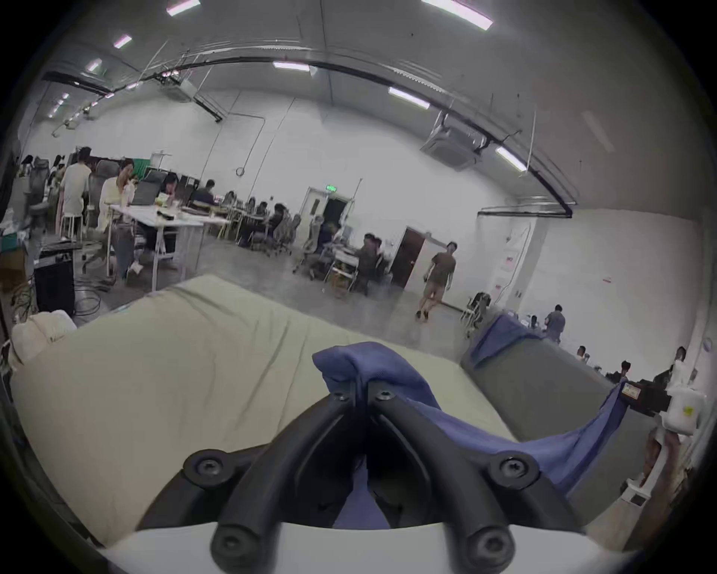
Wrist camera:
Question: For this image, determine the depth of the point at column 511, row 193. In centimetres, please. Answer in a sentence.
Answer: The distance from the camera to the point at column 511, row 193 is 658.9 cm.

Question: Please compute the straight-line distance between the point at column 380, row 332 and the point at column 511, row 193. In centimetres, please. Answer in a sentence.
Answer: The distance separating the point at column 380, row 332 and the point at column 511, row 193 is roughly 811.6 cm.

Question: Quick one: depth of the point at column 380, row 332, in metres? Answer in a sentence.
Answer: The camera sees the point at column 380, row 332 at a depth of 3.123 m.

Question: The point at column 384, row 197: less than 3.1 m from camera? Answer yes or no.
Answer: No.

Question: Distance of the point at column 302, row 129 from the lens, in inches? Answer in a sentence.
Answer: The distance between the lens and the point at column 302, row 129 is 235.3 in.

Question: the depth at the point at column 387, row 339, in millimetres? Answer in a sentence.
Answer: Relative to the camera, the point at column 387, row 339 sits at a depth of 2964 mm.

